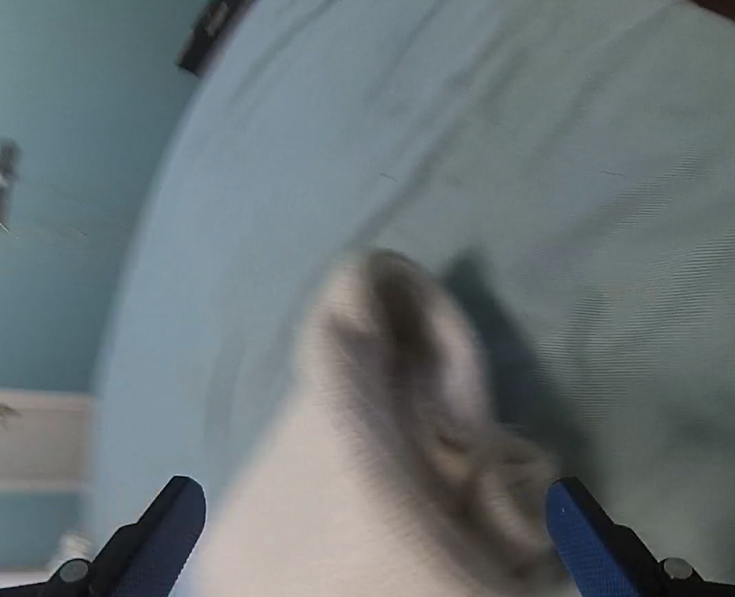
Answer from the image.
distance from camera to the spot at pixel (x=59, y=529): 154.9 cm.
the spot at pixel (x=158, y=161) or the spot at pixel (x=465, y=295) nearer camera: The spot at pixel (x=465, y=295).
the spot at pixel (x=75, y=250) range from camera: 116.3 cm.
